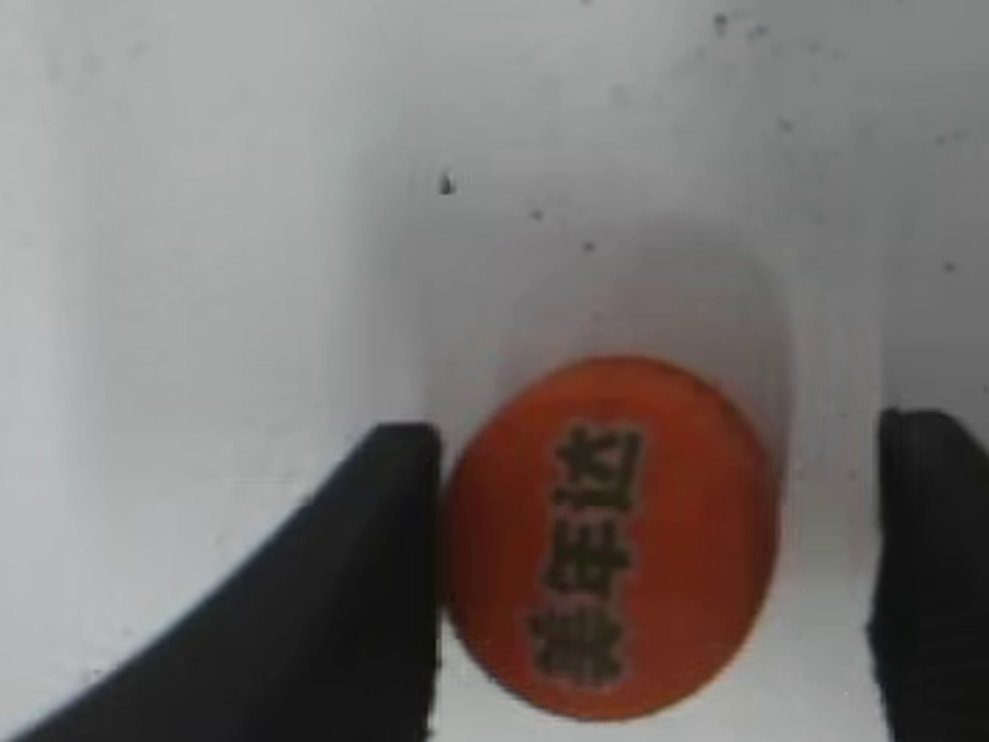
Operator: Could you estimate how far the cap at 609,532 is from the camera?
Robot: 4.3 inches
